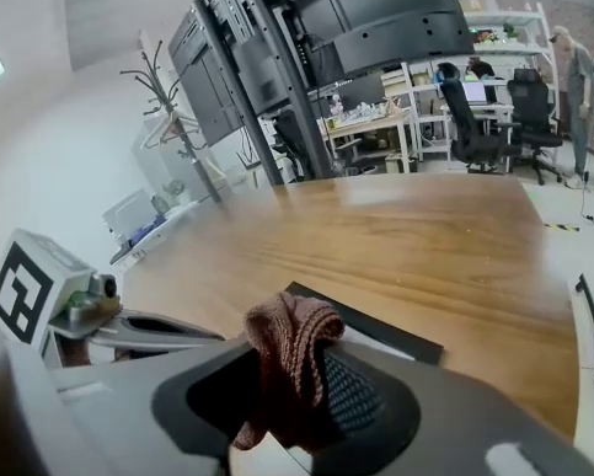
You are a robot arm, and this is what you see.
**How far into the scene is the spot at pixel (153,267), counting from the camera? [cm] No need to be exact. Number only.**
47

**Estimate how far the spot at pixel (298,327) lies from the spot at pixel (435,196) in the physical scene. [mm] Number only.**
313

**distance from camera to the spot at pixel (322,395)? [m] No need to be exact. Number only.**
0.08

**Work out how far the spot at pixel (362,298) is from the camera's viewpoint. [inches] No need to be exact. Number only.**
7

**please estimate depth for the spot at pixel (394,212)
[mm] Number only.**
271

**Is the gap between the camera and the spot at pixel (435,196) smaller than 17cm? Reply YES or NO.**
NO

